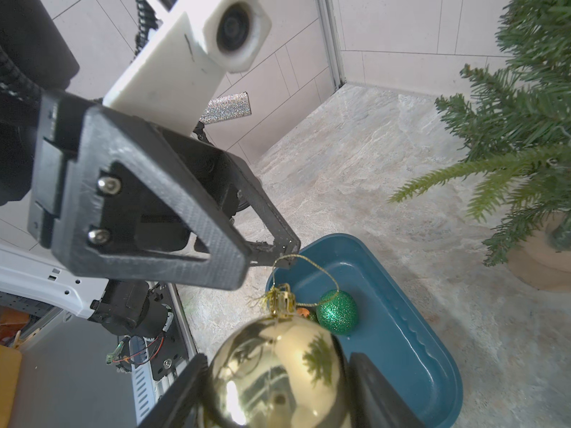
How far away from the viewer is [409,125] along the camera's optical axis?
56.6cm

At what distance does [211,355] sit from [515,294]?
0.462m

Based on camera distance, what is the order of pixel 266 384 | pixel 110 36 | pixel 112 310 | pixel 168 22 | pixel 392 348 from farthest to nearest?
pixel 110 36 > pixel 112 310 > pixel 392 348 > pixel 168 22 > pixel 266 384

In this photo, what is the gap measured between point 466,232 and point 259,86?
0.613 metres

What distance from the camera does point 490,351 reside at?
0.288 metres

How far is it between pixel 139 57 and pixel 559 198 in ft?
0.963

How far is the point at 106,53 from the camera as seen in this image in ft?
1.702

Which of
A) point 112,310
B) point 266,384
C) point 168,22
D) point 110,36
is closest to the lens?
point 266,384

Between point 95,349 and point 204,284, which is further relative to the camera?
point 95,349

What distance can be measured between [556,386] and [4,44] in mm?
512

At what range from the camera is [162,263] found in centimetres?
10.3

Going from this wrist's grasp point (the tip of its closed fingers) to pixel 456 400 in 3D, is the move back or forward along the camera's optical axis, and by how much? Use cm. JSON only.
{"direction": "forward", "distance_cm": 13.4}

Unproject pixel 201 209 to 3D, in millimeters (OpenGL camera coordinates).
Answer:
(-32, 1, -90)

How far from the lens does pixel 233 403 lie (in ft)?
0.253

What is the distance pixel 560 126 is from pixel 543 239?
159mm

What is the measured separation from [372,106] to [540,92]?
1.630ft

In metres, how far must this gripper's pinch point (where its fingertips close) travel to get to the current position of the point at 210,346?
0.399

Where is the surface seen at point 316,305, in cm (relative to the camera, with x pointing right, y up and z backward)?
(4.8, -13.9, -38.3)

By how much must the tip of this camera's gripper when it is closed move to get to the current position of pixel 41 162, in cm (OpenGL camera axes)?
(-10.0, 7.6, -0.6)

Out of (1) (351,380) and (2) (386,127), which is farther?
(2) (386,127)

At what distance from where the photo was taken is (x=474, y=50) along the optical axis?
491 millimetres

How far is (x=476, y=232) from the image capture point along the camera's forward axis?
0.375 m

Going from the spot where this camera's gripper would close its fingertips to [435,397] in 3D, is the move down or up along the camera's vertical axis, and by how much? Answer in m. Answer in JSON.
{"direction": "down", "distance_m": 0.146}

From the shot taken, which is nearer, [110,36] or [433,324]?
[433,324]

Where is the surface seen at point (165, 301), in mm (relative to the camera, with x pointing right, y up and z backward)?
(-270, -185, -519)

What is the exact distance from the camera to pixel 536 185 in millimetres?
198

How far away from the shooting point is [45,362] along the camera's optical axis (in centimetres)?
55.9
